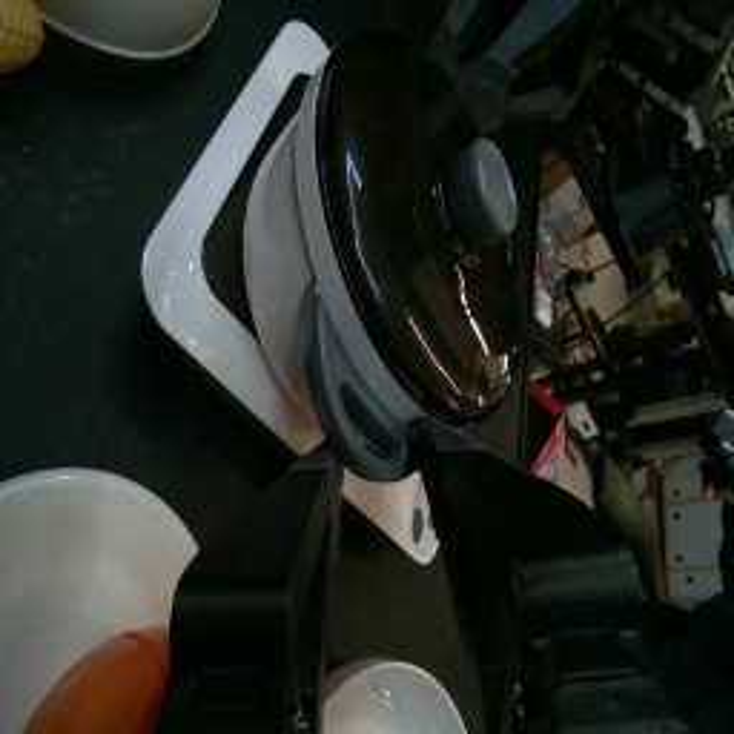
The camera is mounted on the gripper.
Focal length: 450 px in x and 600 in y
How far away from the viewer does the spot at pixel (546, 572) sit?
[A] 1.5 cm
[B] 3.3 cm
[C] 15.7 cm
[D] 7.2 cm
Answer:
D
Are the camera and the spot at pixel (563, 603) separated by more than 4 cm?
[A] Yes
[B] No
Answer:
A
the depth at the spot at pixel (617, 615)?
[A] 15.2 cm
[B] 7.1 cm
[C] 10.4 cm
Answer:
B
